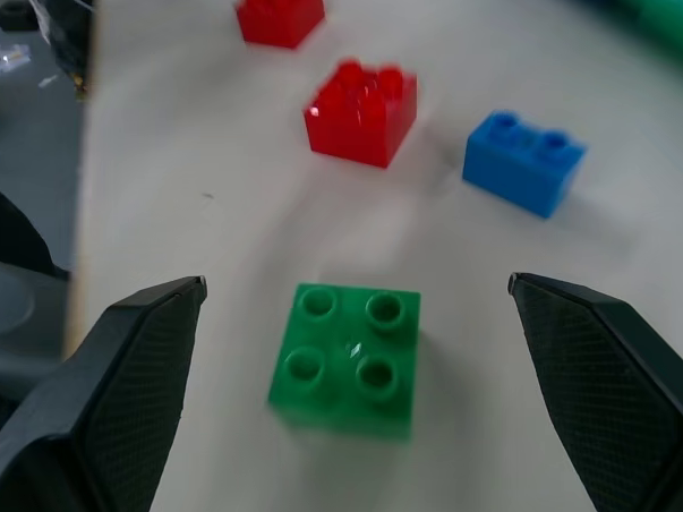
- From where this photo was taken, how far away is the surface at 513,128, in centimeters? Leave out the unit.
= 13.6
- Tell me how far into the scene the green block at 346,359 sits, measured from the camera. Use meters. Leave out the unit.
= 0.101
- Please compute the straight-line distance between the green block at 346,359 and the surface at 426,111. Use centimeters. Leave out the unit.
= 11.7
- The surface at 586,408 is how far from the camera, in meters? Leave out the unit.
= 0.074
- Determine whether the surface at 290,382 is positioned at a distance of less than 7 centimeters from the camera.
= No
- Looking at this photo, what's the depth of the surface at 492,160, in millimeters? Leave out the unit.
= 140
